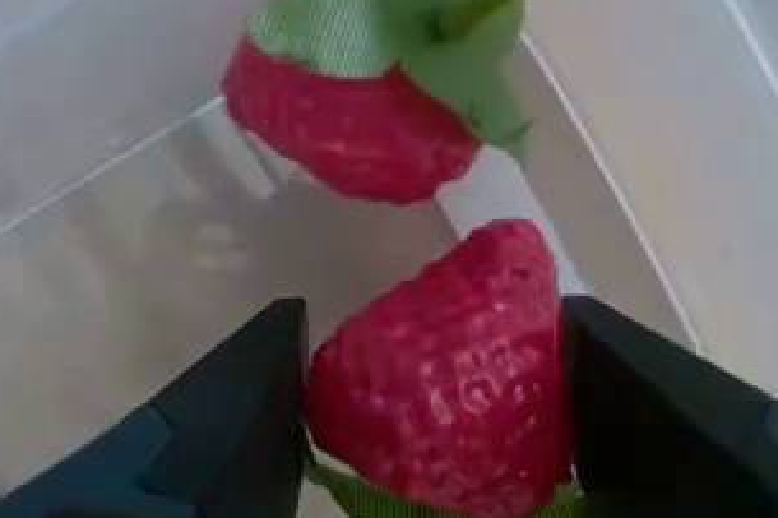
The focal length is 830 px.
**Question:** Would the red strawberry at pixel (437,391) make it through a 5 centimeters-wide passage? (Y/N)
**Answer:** Y.

